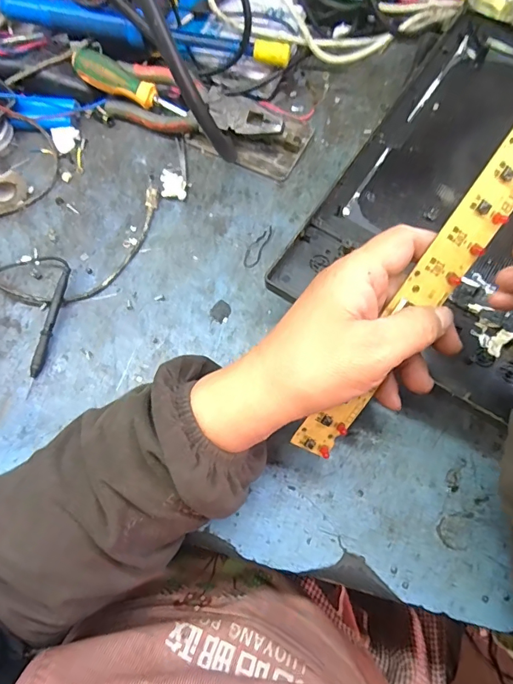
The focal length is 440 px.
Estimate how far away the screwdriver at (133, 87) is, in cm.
45.2
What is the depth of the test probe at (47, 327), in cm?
38.8
